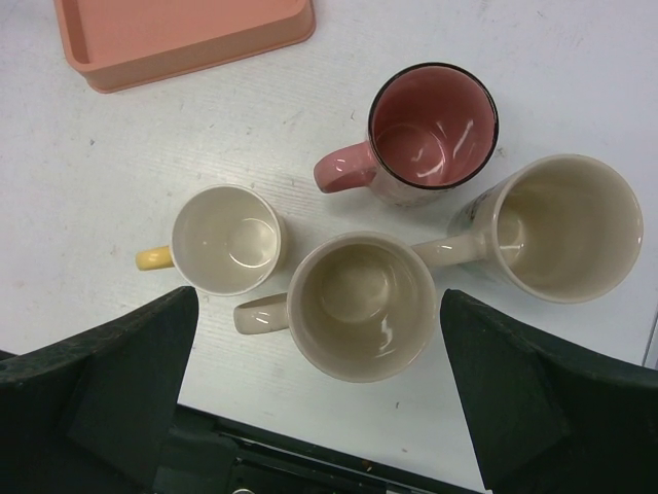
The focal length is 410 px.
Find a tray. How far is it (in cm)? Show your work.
Location: (124, 43)
Edges: (64, 46), (285, 46)
Size in pixels = 285 - 64 = 221 px
True size: about 19.7 cm
Distance from the camera = focal length * true size / size in pixels = 410 * 19.7 / 221 = 36.5 cm
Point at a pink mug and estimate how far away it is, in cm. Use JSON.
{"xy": [433, 120], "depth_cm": 35.4}
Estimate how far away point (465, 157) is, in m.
0.30
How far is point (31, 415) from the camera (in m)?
0.06
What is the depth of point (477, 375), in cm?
11.4
